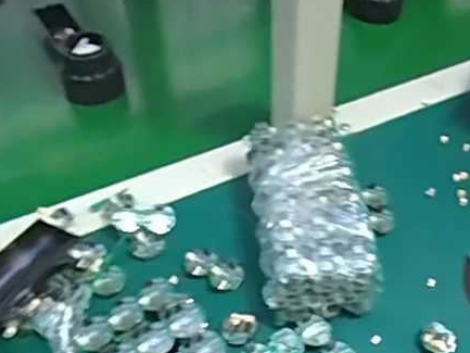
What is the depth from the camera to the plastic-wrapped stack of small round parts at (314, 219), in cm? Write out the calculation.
Edge pixels: (301, 122), (326, 318)
Physical size parallel to the image plane ≈ 15.5 cm
Size in the image = √((326 − 301)² + (318 − 122)²) = 198 px
Focal length ≈ 610 px
Distance = focal length × physical size / size in the image = 610 × 15.5 / 198 = 47.8 cm
